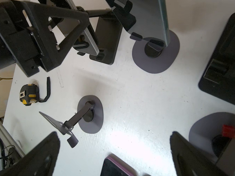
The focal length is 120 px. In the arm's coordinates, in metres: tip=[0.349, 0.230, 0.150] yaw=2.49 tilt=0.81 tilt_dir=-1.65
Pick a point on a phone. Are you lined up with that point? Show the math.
Phone: at (92, 44)
Going straight down, the gripper lands at: (151, 113)
Gap right in the picture ≈ -0.074 m
Gap up in the picture ≈ 0.110 m
Picture right, in the arm's axes = (cos(yaw), sin(yaw)) = (cos(2.49), sin(2.49)) = (-0.795, 0.606)
Picture up, in the arm's axes = (-sin(yaw), cos(yaw)) = (-0.606, -0.795)
Move = gap right × picture right + gap up × picture up = -0.074 × (-0.795, 0.606) + 0.110 × (-0.606, -0.795) = (-0.008, -0.132) m
Goal = tip + move = (0.349, 0.230) + (-0.008, -0.132) = (0.341, 0.098) m
Length of the move = √((-0.008)² + (-0.132)²) = 0.132 m
Lined up (within 0.02 m)? 0.132 ≥ 0.02, so no
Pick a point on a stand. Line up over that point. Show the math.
Stand: at (106, 37)
Going straight down, the gripper lands at: (151, 113)
Gap right in the picture ≈ -0.091 m
Gap up in the picture ≈ 0.156 m
Picture right, in the arm's axes = (cos(yaw), sin(yaw)) = (cos(2.49), sin(2.49)) = (-0.795, 0.606)
Picture up, in the arm's axes = (-sin(yaw), cos(yaw)) = (-0.606, -0.795)
Move = gap right × picture right + gap up × picture up = -0.091 × (-0.795, 0.606) + 0.156 × (-0.606, -0.795) = (-0.022, -0.179) m
Goal = tip + move = (0.349, 0.230) + (-0.022, -0.179) = (0.327, 0.051) m
Length of the move = √((-0.022)² + (-0.179)²) = 0.180 m
Already lined up (within 0.02 m)? 0.180 ≥ 0.02, so no
